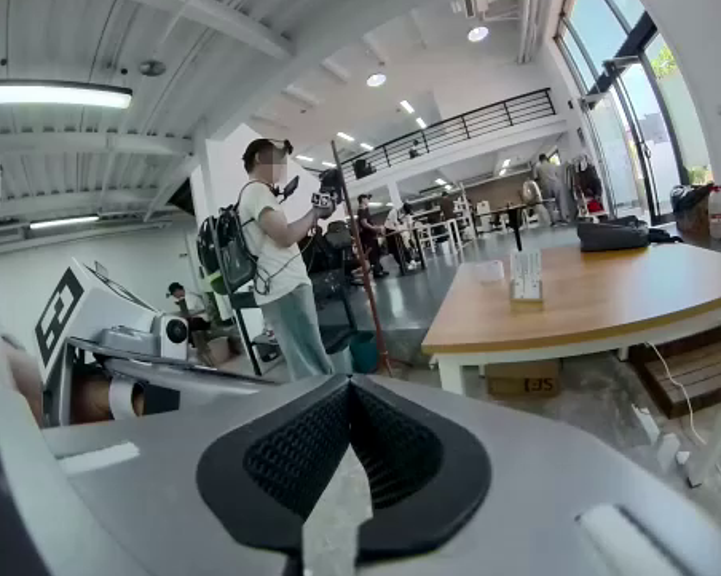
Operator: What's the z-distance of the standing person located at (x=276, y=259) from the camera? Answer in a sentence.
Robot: The camera is separated from the standing person located at (x=276, y=259) by 115.4 centimeters.
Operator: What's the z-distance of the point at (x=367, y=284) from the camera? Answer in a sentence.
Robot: The camera is separated from the point at (x=367, y=284) by 159.7 centimeters.
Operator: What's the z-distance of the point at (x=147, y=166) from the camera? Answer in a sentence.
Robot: The camera is separated from the point at (x=147, y=166) by 251.4 centimeters.
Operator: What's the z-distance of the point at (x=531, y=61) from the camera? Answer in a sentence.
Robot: The camera is separated from the point at (x=531, y=61) by 373.0 centimeters.
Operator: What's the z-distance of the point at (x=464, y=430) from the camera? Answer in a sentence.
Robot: The camera is separated from the point at (x=464, y=430) by 6.7 centimeters.
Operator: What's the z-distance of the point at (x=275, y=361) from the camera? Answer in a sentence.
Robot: The camera is separated from the point at (x=275, y=361) by 256.3 centimeters.
